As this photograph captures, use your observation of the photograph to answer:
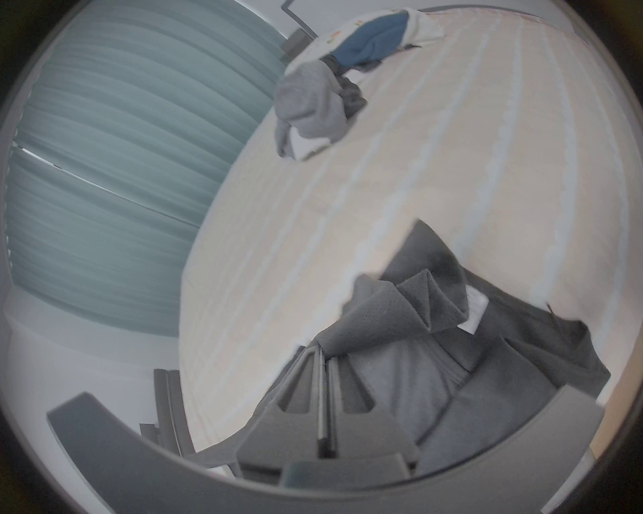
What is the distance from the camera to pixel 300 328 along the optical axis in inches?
8.25

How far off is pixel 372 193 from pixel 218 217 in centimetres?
75.1

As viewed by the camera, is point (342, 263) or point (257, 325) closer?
point (342, 263)

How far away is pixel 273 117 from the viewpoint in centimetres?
68.6

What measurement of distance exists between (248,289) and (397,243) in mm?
280

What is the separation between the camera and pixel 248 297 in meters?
0.312

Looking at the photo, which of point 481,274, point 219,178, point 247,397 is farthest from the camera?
point 219,178

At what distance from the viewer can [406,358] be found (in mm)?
120

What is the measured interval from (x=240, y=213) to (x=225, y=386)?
0.460 meters

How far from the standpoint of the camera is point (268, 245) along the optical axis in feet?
1.035

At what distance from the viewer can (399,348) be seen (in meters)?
0.127

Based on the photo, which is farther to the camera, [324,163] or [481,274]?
[324,163]

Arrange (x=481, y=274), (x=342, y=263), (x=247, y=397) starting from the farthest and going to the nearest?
(x=247, y=397) > (x=342, y=263) > (x=481, y=274)

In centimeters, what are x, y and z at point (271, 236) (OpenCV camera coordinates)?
(-9.3, -3.9, 31.6)

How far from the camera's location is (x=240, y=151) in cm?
114.7

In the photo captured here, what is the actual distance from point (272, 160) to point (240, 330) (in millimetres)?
444

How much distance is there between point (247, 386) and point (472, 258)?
14.40 inches

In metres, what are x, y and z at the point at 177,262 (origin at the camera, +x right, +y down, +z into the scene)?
(-1.355, 0.047, 1.343)

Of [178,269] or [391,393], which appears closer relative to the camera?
[391,393]

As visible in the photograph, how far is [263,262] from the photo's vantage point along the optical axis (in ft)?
1.021

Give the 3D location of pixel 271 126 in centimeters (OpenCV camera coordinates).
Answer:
(-21.6, -56.5, 62.7)

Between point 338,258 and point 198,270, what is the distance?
80.1 centimetres

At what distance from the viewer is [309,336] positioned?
0.645ft
